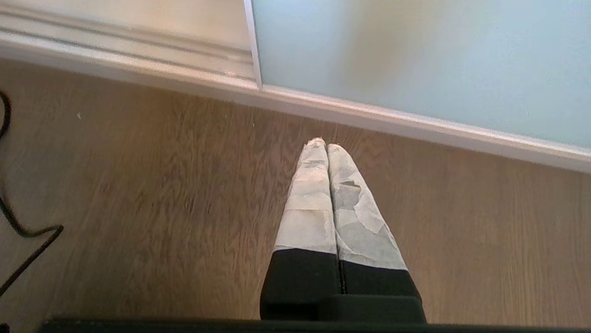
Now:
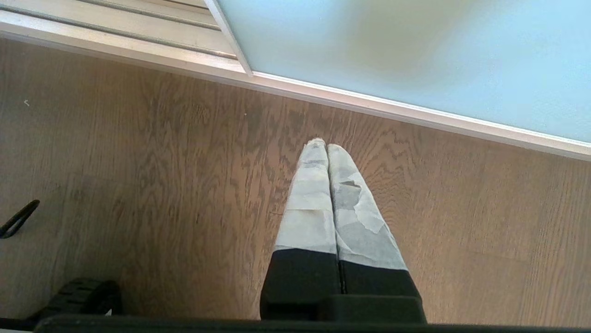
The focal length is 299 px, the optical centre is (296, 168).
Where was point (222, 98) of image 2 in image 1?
[236, 113]
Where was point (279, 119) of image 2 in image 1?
[280, 128]
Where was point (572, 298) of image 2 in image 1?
[544, 280]
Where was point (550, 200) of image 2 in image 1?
[505, 192]
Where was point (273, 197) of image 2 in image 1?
[275, 190]
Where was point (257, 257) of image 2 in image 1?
[260, 244]
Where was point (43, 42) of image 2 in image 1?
[102, 72]
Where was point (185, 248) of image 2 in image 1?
[195, 235]
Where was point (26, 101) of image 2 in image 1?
[78, 114]
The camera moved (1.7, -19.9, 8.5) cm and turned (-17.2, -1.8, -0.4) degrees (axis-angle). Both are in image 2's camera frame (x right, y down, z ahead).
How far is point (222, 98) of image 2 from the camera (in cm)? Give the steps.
In image 1: (236, 113)
Lens distortion: small
With the camera's turn undone = (236, 113) rotated by (17.2, 1.8, 0.4) degrees = (241, 12)
Shift in y = 12 - 98 = -86 px
Pixels from centre = 12 - 168 = -156 px
Depth = (focal length * move down - pixels from centre * move ahead) / shift = (299 * (-19.9) - (-156) * 8.5) / (-86) = (-5950.1 - (-1326)) / (-86) = -4624.1 / (-86) = 53.8 cm
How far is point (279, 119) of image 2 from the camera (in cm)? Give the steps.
In image 1: (280, 128)
Lens distortion: small
With the camera's turn undone = (280, 128) rotated by (17.2, 1.8, 0.4) degrees = (289, 30)
Shift in y = 30 - 119 = -89 px
Pixels from centre = 30 - 168 = -138 px
Depth = (focal length * move down - pixels from centre * move ahead) / shift = (299 * (-19.9) - (-138) * 8.5) / (-89) = (-5950.1 - (-1173)) / (-89) = -4777.1 / (-89) = 53.7 cm
